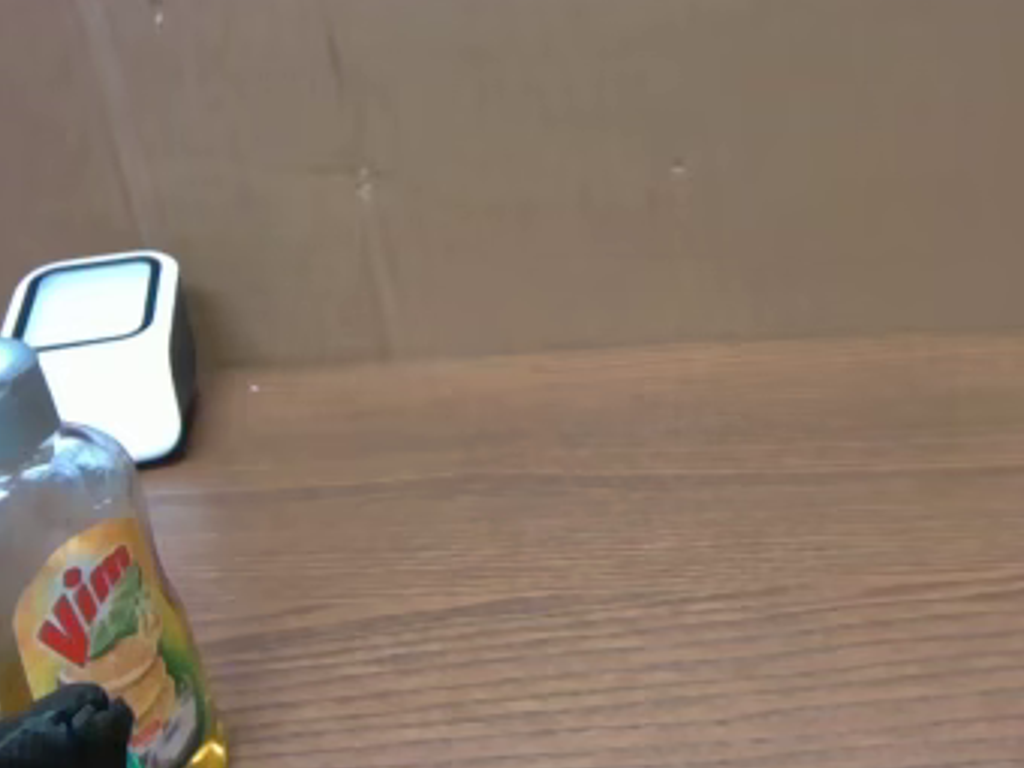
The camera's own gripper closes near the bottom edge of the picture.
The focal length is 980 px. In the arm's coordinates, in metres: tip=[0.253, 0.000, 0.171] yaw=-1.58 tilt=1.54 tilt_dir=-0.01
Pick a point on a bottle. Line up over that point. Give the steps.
Bottle: pixel (52, 600)
Spot straight below the gripper: below the picture
Offset right in the picture ≈ -0.164 m
Offset up in the picture ≈ 0.138 m
Picture right, in the arm's axes = (cos(yaw), sin(yaw)) = (cos(-1.58), sin(-1.58)) = (-0.009, -1.000)
Picture up, in the arm's axes = (-sin(yaw), cos(yaw)) = (1.000, -0.009)
Move = offset right × picture right + offset up × picture up = -0.164 × (-0.009, -1.000) + 0.138 × (1.000, -0.009) = (0.139, 0.163) m
Target = tip + move = (0.253, 0.000) + (0.139, 0.163) = (0.392, 0.163) m
Length of the move = √(0.139² + 0.163²) = 0.214 m
Lined up before moving (within 0.02 m)? 0.214 ≥ 0.02, so no
